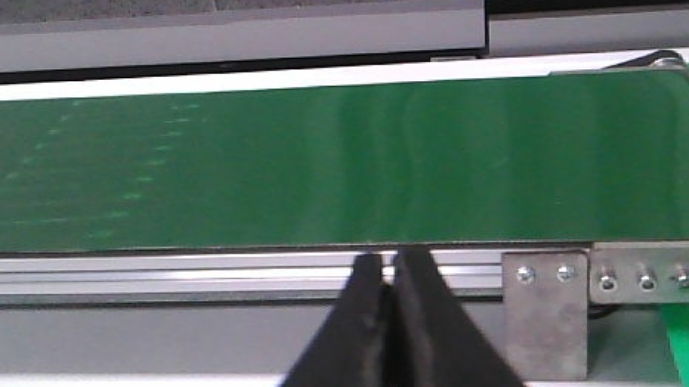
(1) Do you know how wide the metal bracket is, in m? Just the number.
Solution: 0.033
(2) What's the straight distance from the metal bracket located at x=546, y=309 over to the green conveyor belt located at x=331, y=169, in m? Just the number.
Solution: 0.119
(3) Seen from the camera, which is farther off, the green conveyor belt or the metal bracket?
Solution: green conveyor belt
